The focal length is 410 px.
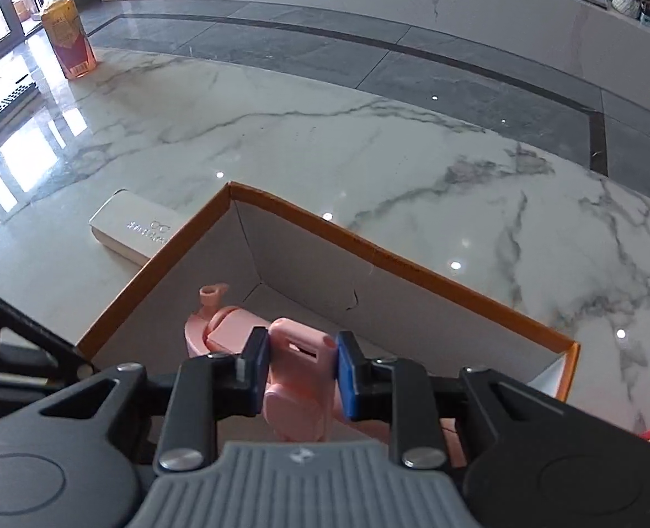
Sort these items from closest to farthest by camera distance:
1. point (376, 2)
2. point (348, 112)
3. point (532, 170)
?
point (532, 170) → point (348, 112) → point (376, 2)

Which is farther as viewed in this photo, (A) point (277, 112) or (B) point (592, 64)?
(B) point (592, 64)

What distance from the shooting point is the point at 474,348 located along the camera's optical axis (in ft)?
0.728

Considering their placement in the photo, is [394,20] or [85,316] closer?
[85,316]

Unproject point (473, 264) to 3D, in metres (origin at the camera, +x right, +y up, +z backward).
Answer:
(0.127, -0.001, -0.337)

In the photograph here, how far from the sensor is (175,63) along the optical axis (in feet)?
1.835

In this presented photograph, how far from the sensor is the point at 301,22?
1.483 m

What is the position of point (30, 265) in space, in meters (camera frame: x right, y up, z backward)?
(-0.306, -0.006, -0.353)

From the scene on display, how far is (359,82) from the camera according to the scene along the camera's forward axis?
1.206 metres

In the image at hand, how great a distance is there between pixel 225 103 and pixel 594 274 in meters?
0.459

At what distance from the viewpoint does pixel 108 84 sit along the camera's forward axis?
0.543 metres

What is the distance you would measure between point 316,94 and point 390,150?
0.449ft

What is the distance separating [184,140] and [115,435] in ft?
1.442

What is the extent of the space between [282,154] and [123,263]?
0.197 metres

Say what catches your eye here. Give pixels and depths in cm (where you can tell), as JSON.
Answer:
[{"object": "pink plastic toy", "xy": [295, 367], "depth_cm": 13.3}, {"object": "white glasses case", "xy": [135, 229]}, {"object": "juice bottle", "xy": [69, 36], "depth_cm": 50.6}]

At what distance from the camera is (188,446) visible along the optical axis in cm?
6.2

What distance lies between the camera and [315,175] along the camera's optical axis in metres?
0.401

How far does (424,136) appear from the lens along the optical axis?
43.1 centimetres
